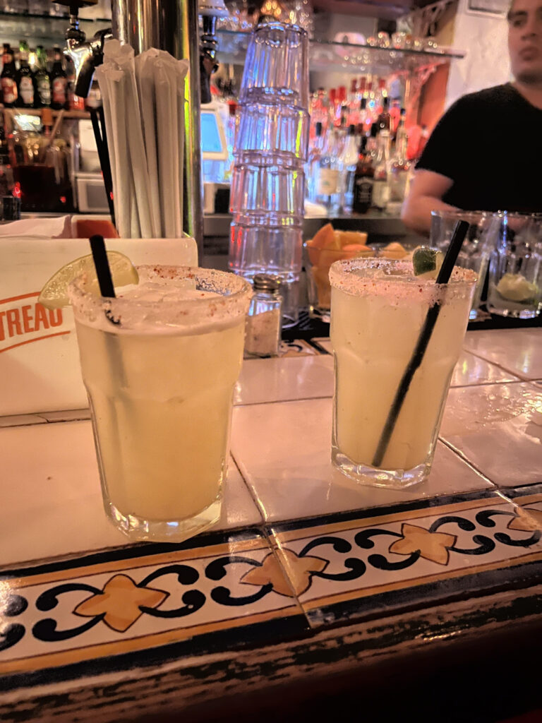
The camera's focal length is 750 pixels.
<question>Not the length, the width: how wide is the clear drinking glass @ <163, 394>?
[A] 3.4 centimetres
[B] 4.9 centimetres
[C] 2.4 centimetres
[D] 7.1 centimetres</question>
<answer>[D]</answer>
<question>Not the length, the width: how wide is the black drinking straw @ <420, 342>?</question>
<answer>0.6 centimetres</answer>
<question>Determine the length of the clear drinking glass @ <163, 394>.
[A] 46.4 centimetres
[B] 25.1 centimetres
[C] 13.6 centimetres</question>
<answer>[C]</answer>
<question>Longest side of the black drinking straw @ <420, 342> — how long?
[A] 3.9 centimetres
[B] 7.4 centimetres
[C] 14.3 centimetres</question>
<answer>[C]</answer>
<question>Roughly how long would you say the lime wedge garnish @ <87, 267> is?
[A] 12.2 centimetres
[B] 5.2 centimetres
[C] 18.7 centimetres
[D] 7.9 centimetres</question>
<answer>[B]</answer>
